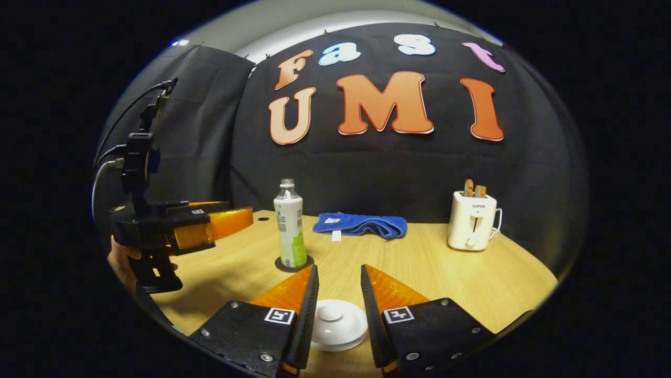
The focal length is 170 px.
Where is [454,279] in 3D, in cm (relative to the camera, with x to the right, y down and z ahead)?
(24.0, 20.0, 23.5)

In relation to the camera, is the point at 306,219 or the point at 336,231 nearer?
the point at 336,231

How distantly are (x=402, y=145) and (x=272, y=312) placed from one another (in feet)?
1.96

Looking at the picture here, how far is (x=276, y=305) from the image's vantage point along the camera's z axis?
7.8 cm

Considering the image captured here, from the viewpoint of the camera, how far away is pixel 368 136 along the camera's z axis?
0.58 m

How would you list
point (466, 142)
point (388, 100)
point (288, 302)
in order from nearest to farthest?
point (288, 302) → point (466, 142) → point (388, 100)

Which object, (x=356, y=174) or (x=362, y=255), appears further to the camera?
(x=356, y=174)

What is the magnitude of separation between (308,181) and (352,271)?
0.49 metres

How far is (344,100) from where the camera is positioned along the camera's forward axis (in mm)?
571

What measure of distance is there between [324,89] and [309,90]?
81mm

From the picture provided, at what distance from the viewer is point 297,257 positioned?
1.100 ft

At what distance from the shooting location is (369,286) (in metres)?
0.10

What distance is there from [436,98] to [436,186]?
0.36 metres

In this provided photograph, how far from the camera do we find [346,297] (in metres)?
0.24

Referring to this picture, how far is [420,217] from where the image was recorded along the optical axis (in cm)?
57.6

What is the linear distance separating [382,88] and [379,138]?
23.2 cm

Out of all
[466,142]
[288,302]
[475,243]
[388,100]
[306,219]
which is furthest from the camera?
[306,219]

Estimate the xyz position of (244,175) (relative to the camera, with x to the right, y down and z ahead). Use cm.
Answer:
(-57.6, -12.2, 90.6)

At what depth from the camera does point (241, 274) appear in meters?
0.29

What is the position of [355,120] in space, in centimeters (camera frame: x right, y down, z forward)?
(6.8, -31.2, 57.8)

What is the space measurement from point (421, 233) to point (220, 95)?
1.39 m

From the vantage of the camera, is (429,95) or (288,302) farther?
(429,95)

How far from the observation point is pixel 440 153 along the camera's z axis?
1.572 ft
